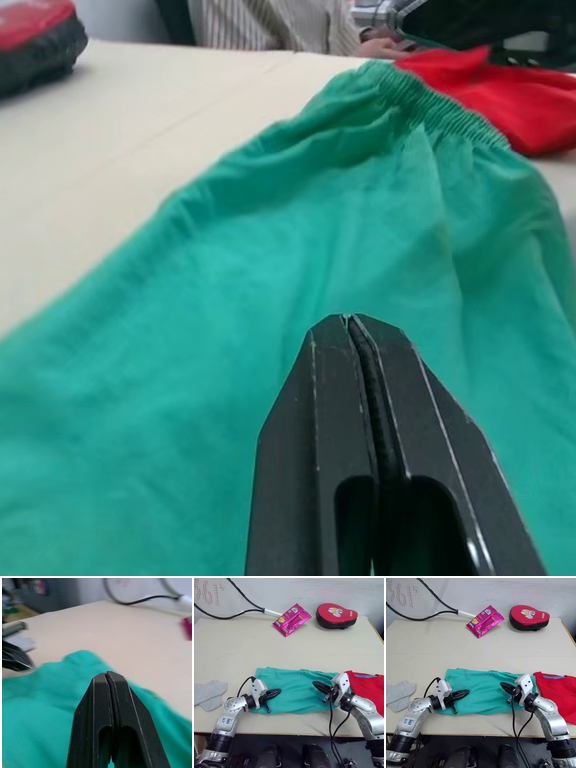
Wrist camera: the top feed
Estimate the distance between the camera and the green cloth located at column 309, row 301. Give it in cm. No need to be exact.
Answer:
~19 cm
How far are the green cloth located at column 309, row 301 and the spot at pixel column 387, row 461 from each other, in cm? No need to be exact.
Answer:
~14 cm
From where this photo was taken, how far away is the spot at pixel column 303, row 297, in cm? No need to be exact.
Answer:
~20 cm
